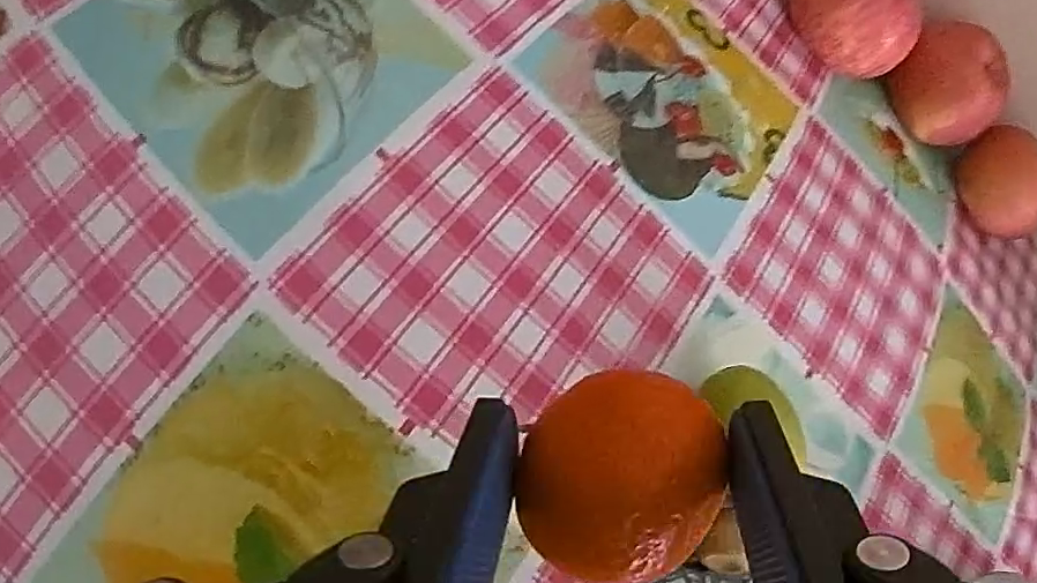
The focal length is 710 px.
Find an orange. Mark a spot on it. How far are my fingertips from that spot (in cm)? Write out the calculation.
Where the fingertips would meet: at (613, 416), depth ~ 13.1 cm
Orange: at (624, 464), depth ~ 10.3 cm
Forward = object depth - fingertip depth = 10.3 - 13.1 = -2.8 cm
Right of the fingertips ~ 0.2 cm
Down from the fingertips ~ 0.0 cm
Straight-line distance = sqrt(forward**2 + right**2 + down**2) = sqrt((-2.8)**2 + 0.2**2 + 0.0**2) = 2.8 cm
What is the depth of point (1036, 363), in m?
0.418
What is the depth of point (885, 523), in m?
0.294
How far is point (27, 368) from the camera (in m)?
0.146
